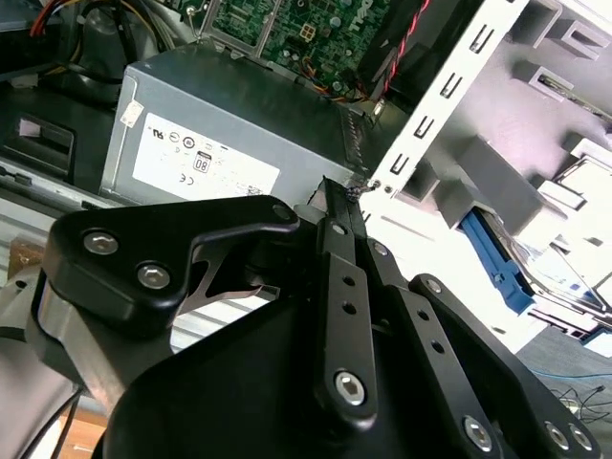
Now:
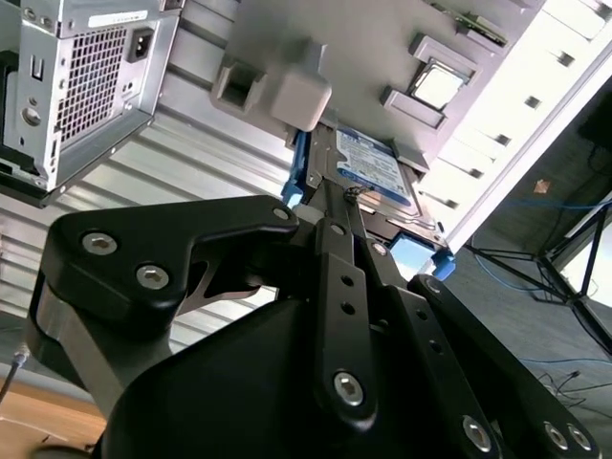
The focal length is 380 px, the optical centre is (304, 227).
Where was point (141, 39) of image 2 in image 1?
hidden
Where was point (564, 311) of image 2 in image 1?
hidden
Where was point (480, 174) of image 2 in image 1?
[602, 243]
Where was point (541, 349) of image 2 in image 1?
[568, 365]
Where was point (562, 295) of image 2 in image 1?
hidden
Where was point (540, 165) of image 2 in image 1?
hidden
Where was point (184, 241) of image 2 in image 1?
on the gripper
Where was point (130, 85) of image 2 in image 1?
hidden
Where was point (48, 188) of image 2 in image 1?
hidden
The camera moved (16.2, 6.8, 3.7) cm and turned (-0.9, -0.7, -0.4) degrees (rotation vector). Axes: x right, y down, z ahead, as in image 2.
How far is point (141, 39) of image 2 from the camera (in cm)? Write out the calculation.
Same point in image 1: hidden, so can't triangulate
Estimated depth ≈ 28.9 cm
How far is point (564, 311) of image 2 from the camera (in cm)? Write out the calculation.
Same point in image 1: hidden, so can't triangulate
Estimated depth ≈ 153.7 cm
